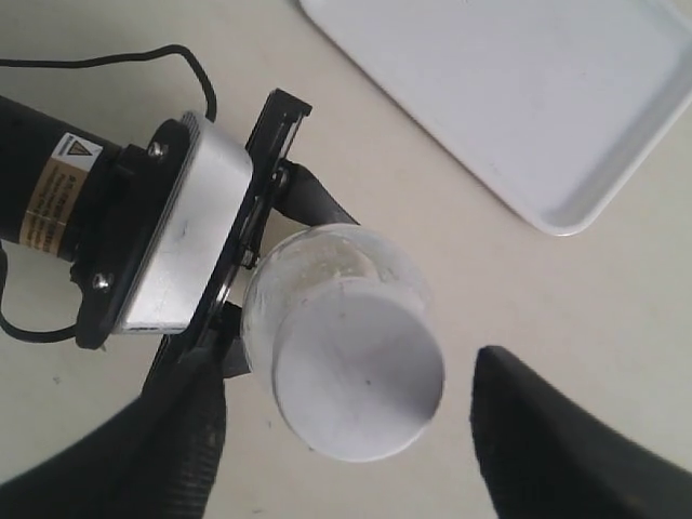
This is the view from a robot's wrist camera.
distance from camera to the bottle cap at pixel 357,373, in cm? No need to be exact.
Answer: 13 centimetres
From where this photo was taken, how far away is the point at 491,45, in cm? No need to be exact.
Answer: 38 centimetres
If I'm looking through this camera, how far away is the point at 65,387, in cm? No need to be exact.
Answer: 33 centimetres
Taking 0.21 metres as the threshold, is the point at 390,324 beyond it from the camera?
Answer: no
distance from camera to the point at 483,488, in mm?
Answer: 354 millimetres
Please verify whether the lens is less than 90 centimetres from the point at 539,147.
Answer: yes
